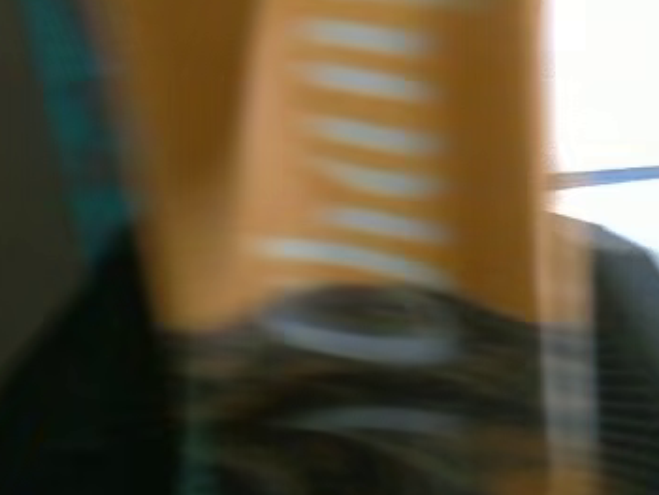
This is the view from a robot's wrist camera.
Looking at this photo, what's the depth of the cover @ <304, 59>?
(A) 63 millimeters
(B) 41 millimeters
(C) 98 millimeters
A
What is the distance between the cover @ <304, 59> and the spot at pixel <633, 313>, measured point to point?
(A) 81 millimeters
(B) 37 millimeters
B
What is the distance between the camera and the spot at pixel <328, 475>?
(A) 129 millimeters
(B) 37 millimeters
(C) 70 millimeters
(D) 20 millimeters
C
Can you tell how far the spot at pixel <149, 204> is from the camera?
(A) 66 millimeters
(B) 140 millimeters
A
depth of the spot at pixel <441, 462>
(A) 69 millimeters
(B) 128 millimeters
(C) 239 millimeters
A
